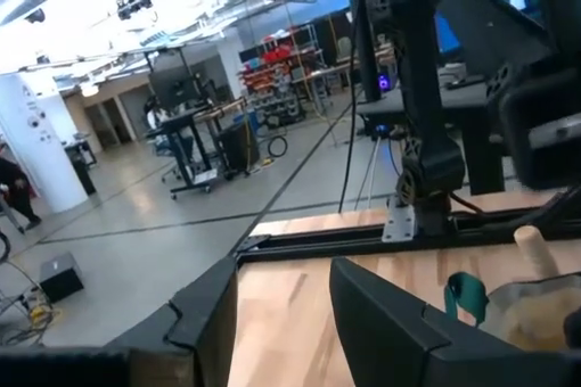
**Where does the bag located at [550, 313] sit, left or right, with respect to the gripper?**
Right.

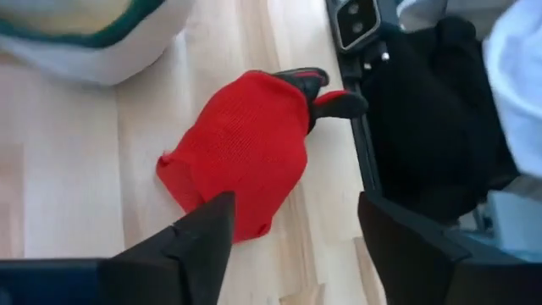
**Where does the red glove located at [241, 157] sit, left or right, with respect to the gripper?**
Left.

